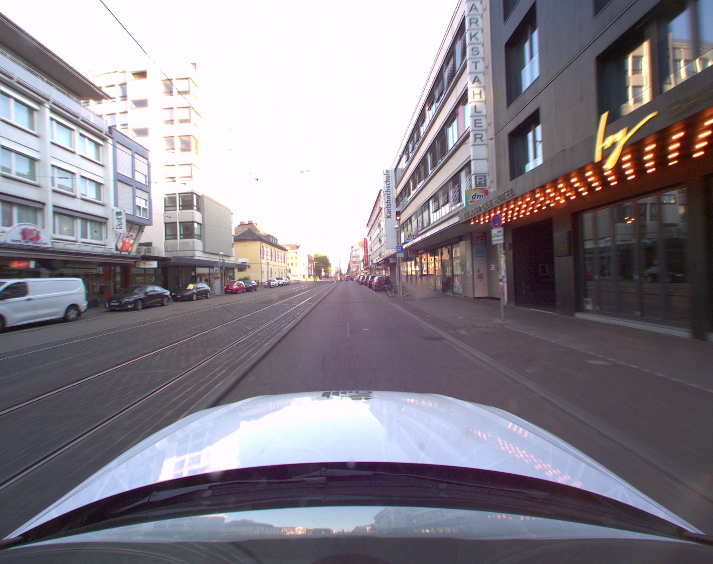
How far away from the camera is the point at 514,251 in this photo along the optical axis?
12.5 metres

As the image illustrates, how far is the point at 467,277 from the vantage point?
681 inches

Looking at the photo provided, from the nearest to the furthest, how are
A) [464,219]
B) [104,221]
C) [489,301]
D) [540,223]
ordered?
[540,223] → [464,219] → [489,301] → [104,221]

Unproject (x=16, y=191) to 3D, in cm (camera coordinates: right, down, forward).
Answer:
(-1753, -459, 1508)

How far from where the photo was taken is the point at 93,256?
1767 centimetres

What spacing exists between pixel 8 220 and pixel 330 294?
19.5 metres

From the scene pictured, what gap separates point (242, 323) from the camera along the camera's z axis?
10141 mm

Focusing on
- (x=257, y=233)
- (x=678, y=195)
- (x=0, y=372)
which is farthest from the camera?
(x=257, y=233)

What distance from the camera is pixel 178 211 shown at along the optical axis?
3352 centimetres

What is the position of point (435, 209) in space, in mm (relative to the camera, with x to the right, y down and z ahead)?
(5494, -5017, 22061)

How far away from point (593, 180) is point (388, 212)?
106 ft

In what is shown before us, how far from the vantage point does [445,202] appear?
66.4 feet

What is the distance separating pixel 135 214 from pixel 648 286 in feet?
97.4

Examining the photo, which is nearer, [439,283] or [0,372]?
[0,372]

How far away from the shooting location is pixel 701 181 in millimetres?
5962

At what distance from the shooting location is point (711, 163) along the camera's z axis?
5.78 metres

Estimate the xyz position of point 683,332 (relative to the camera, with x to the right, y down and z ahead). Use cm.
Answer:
(640, 97, 644)

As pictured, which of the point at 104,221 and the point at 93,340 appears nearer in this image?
the point at 93,340

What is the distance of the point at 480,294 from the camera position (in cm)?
1656

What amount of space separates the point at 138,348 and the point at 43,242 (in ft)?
46.9

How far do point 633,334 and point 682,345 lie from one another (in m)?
1.02

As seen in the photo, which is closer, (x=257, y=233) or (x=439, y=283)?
(x=439, y=283)

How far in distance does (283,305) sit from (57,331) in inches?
347
